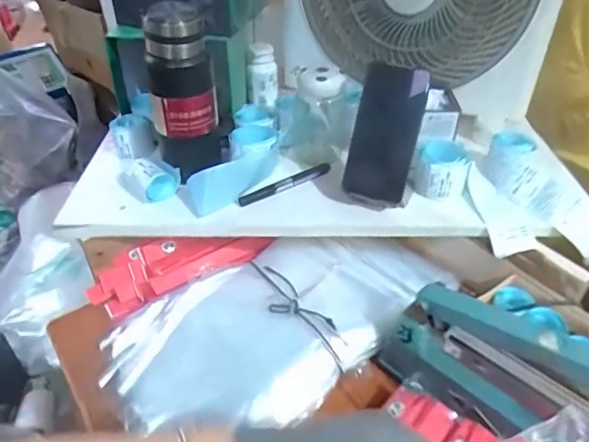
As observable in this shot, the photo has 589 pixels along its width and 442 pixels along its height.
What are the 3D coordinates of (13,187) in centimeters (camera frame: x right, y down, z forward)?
(-72.5, -8.6, 126.5)

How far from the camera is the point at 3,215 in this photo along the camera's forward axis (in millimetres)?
1294

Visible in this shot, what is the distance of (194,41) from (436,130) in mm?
330

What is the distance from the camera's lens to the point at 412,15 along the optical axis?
2.226ft

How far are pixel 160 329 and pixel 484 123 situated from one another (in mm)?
575

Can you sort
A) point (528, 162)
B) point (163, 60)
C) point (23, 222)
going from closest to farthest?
point (163, 60) → point (528, 162) → point (23, 222)

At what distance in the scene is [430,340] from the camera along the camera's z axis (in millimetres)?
525

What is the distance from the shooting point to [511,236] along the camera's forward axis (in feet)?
1.925

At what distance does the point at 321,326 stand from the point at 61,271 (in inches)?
24.07

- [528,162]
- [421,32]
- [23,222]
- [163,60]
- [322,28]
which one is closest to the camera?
[163,60]

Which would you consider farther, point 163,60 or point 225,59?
point 225,59

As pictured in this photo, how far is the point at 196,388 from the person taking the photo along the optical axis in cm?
55.4

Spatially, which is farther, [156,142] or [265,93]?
[265,93]

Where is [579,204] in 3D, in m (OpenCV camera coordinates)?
(0.349, -0.020, 0.590)

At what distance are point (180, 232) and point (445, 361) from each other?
0.347 m

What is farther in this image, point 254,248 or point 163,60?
point 254,248

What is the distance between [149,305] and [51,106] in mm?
1014

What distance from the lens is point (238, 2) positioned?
26.59 inches

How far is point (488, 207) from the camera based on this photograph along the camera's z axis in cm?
60.8

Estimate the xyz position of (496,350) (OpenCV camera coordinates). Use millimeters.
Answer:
(210, 134, 502)

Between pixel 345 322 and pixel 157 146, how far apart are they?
0.378m

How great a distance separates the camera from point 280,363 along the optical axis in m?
0.563

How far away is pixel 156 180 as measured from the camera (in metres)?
0.630
